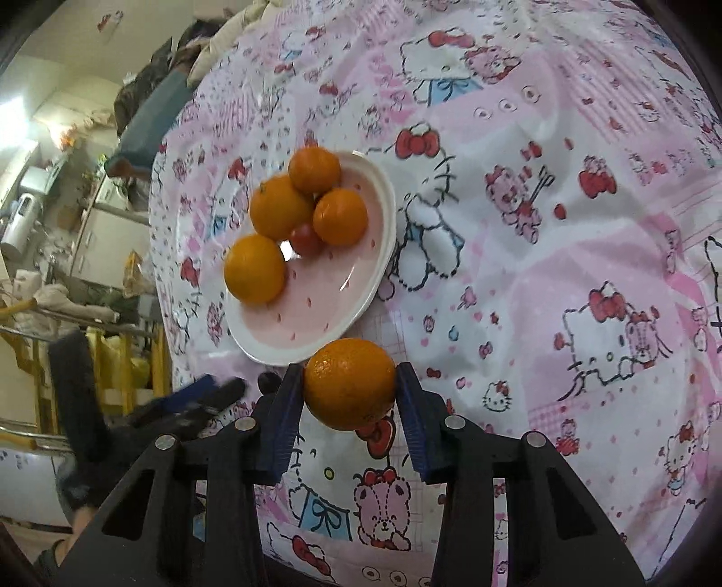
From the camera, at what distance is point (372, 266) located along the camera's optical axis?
0.201 m

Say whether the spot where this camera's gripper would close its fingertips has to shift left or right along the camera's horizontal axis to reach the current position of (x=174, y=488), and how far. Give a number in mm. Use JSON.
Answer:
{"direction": "left", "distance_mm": 46}

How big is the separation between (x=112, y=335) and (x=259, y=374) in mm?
2055

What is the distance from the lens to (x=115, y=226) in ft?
5.904

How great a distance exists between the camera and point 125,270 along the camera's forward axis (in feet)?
5.463

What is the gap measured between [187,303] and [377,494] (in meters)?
0.324

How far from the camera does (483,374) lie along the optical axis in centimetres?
14.2

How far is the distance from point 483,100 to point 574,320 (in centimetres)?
17.2

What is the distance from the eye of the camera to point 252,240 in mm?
230

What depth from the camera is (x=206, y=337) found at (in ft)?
1.008

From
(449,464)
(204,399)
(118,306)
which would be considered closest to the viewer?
(449,464)

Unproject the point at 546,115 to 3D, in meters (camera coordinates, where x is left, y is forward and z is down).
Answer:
(-0.136, 0.124, -0.129)

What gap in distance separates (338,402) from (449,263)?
10.8 cm

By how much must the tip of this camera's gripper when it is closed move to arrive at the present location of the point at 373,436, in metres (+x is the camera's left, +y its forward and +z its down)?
(-0.015, 0.045, 0.056)

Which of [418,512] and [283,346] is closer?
[418,512]

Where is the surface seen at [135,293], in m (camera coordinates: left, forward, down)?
(1.643, 1.670, -0.055)

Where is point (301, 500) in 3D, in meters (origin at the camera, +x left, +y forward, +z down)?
(0.040, 0.181, 0.162)

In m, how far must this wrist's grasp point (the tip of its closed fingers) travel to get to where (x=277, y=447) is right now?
0.064

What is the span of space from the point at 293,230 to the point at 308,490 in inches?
8.56

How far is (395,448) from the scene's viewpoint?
0.162 meters

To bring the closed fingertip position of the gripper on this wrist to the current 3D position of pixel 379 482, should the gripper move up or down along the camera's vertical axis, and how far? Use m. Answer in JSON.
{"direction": "down", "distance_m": 0.085}

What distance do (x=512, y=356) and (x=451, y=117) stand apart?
0.176m

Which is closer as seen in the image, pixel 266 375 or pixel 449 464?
pixel 449 464

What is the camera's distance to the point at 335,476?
0.175m

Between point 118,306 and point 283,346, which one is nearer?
point 283,346

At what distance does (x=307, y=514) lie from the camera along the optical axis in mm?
173

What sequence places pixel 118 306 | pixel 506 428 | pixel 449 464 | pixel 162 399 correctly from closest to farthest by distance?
1. pixel 449 464
2. pixel 506 428
3. pixel 162 399
4. pixel 118 306
